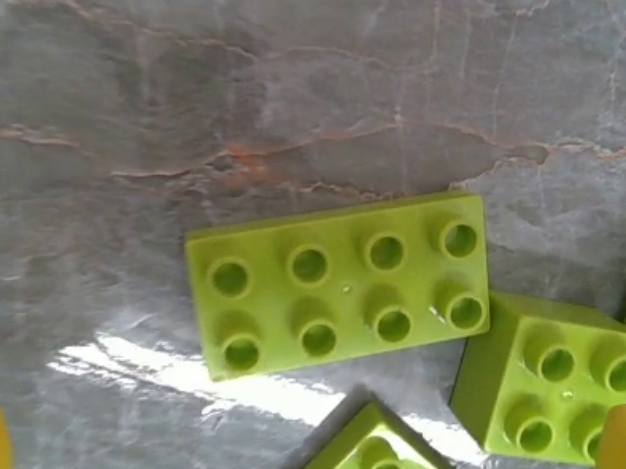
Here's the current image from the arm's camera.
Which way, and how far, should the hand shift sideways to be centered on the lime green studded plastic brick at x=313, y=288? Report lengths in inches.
0.1 right
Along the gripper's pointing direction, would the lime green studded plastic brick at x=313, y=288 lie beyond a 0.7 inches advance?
yes
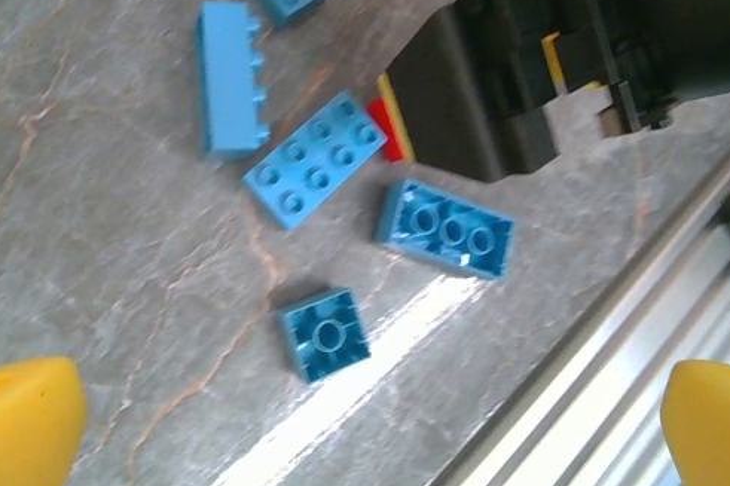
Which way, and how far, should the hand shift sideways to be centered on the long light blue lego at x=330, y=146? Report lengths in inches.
0.8 left
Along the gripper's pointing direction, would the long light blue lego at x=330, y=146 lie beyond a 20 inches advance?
no
